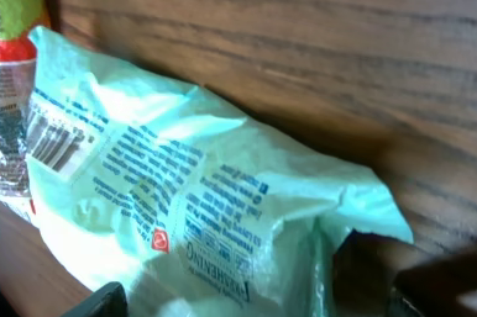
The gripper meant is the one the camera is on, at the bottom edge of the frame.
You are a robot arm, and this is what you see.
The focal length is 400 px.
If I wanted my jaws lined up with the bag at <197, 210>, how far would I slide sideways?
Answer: left: 12 millimetres
